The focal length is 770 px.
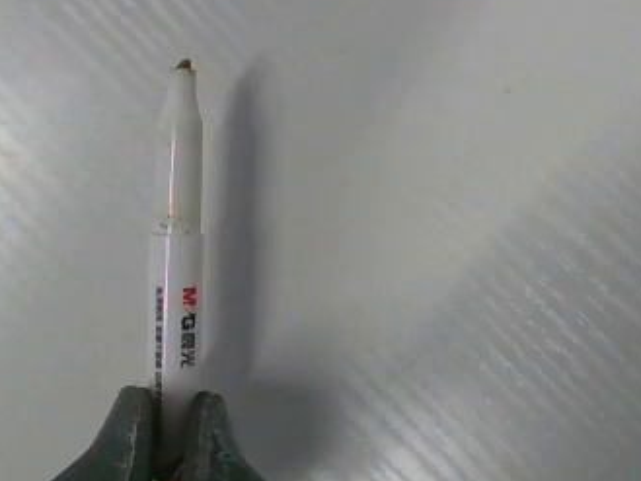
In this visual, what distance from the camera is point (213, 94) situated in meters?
0.156

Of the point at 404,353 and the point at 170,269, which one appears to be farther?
the point at 404,353

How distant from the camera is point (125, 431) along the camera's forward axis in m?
0.111

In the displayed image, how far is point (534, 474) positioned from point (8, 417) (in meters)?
0.115

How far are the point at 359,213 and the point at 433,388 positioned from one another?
40mm

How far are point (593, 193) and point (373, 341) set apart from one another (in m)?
0.052

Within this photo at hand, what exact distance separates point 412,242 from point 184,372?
0.055m

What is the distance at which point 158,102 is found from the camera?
155 mm

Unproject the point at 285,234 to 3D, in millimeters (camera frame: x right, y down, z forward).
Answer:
(-7, -1, 158)

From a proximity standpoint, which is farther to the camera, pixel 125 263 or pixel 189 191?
pixel 125 263

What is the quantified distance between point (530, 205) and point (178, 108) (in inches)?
2.87

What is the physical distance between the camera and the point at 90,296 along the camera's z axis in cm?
15.8

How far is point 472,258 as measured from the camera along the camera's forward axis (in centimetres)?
16.1

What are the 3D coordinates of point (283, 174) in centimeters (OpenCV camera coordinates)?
(-0.8, -1.3, 15.7)

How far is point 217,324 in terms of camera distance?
0.159m

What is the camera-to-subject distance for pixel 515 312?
0.531ft

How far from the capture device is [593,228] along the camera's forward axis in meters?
0.161

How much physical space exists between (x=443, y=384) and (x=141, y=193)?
7.5 cm

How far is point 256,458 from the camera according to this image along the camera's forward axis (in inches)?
6.39

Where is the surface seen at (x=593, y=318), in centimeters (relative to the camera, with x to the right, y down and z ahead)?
(5.5, 1.6, 16.3)
